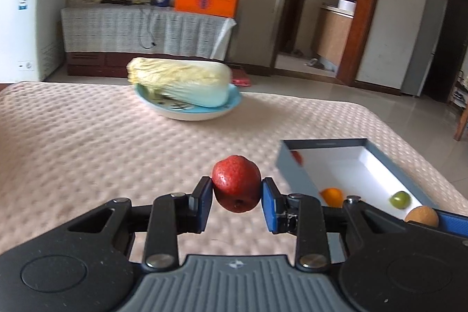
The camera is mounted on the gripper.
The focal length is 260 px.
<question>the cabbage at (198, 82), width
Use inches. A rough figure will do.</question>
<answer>Roughly 3 inches.</answer>
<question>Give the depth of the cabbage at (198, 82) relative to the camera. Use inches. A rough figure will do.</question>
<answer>I'd estimate 18 inches.</answer>
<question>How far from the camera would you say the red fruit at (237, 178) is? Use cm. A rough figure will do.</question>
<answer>14 centimetres or so.</answer>
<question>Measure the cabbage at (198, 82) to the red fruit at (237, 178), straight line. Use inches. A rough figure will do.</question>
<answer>The distance is about 13 inches.</answer>
